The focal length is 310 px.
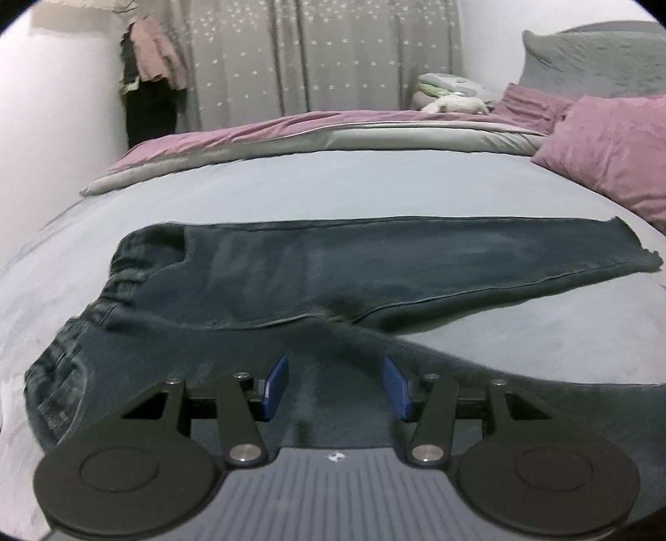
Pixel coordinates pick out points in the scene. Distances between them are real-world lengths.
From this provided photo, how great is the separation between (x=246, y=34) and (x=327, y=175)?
195.6cm

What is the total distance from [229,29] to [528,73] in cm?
199.6

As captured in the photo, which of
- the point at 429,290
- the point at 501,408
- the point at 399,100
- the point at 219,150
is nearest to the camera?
the point at 501,408

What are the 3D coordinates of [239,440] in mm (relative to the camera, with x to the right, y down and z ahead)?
(-23, 37, 65)

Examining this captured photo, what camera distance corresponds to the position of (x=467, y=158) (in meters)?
0.773

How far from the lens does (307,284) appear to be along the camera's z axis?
0.999 feet

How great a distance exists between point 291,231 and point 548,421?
34.8cm

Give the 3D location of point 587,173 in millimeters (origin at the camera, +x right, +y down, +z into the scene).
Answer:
(673, -302, 578)

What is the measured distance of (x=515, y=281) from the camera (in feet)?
0.924

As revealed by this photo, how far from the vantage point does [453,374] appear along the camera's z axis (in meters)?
0.181

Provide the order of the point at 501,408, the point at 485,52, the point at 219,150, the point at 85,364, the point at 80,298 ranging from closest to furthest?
1. the point at 501,408
2. the point at 85,364
3. the point at 80,298
4. the point at 219,150
5. the point at 485,52

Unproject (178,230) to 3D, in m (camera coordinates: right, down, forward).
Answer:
(-0.193, -0.070, 0.345)

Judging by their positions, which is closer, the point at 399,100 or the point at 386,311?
the point at 386,311

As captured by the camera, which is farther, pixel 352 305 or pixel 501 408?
pixel 352 305

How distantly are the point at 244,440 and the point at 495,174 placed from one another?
0.765 m

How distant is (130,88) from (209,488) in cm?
251.8

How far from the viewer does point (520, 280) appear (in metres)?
0.283

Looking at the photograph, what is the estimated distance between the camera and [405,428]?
16.7 centimetres

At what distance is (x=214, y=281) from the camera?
297 mm

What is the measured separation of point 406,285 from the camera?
0.291m

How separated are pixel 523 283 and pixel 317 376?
0.746 feet

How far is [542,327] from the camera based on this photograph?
231 millimetres

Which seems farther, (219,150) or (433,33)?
(433,33)
